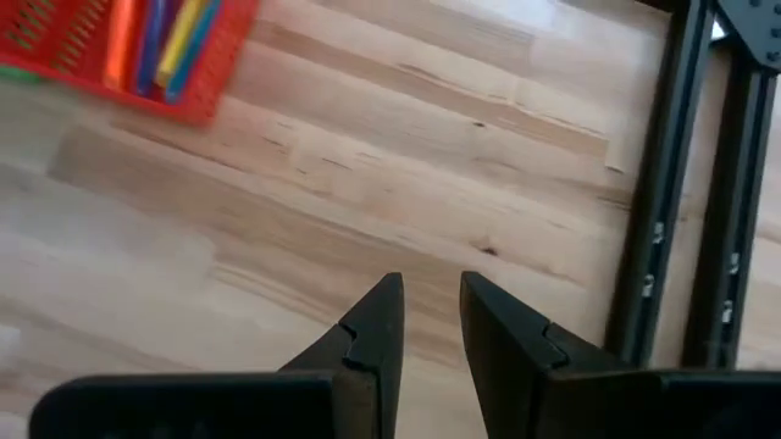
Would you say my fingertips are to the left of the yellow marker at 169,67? no
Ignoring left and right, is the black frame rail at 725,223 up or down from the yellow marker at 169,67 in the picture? down
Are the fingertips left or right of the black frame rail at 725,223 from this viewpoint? left
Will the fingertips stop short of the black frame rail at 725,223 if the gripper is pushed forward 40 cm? no
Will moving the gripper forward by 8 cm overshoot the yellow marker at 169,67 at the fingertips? no
